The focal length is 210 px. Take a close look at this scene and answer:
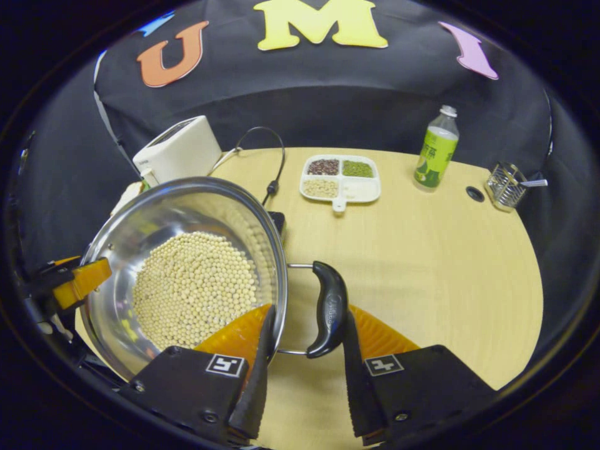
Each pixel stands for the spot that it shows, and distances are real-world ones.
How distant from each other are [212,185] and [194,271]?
0.392 ft

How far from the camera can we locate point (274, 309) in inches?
5.08

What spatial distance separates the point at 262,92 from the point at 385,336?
0.664m

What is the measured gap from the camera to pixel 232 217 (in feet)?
0.674

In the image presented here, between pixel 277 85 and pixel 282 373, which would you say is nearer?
pixel 282 373

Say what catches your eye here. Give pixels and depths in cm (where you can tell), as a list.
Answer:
- green-labelled bottle (435, 149): 28.6 cm
- wooden table (434, 262): 26.6 cm
- wire holder (505, 186)

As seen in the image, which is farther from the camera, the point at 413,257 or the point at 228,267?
the point at 413,257

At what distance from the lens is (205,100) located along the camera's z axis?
47.8cm

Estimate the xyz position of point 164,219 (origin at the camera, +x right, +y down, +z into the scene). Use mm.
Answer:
(-182, -10, 225)

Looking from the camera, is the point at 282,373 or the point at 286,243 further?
the point at 286,243

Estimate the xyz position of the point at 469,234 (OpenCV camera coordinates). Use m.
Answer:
(0.324, 0.017, 0.284)

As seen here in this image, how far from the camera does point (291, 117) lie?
53.9 centimetres

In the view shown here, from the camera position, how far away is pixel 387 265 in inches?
11.01

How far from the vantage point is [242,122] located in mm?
559

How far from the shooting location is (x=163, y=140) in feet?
1.189

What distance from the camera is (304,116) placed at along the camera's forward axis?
535mm

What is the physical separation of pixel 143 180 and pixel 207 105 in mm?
337

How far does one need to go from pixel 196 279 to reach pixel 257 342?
157 millimetres
